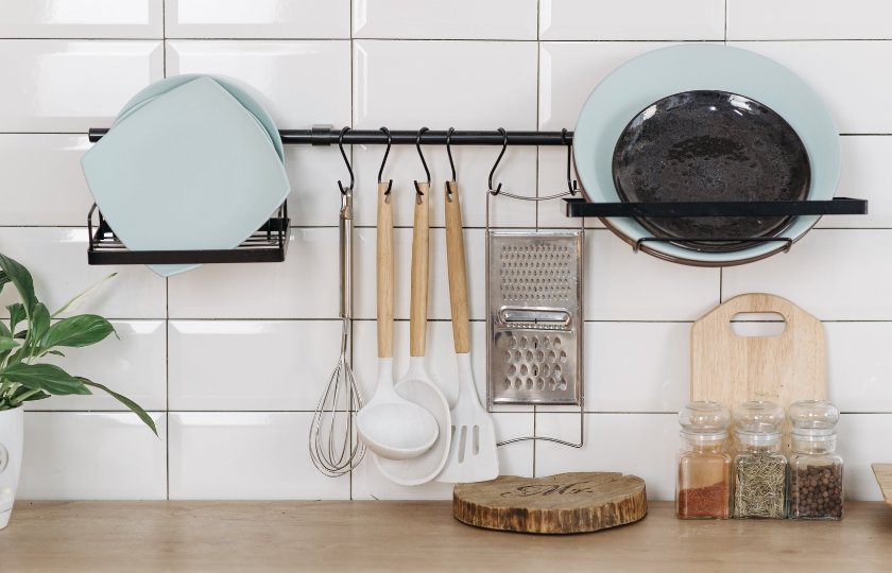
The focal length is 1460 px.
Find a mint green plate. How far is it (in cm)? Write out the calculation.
Pixel: (692, 77)
Opposite edges: (576, 126), (837, 133)
Apparent size = √((837 - 576)² + (133 - 126)²) = 261 px
Actual size ≈ 26.3 cm
Distance from the camera = focal length · actual size / apparent size = 1460 · 26.3 / 261 = 147.1 cm
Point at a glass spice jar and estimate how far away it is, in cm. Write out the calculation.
Pixel: (815, 462)
Opposite edges: (812, 400), (817, 518)
Apparent size = √((817 - 812)² + (518 - 400)²) = 118 px
Actual size ≈ 11.8 cm
Distance from the camera = focal length · actual size / apparent size = 1460 · 11.8 / 118 = 146.0 cm
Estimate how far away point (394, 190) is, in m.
1.524
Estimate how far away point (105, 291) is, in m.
1.528
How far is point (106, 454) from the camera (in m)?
1.538
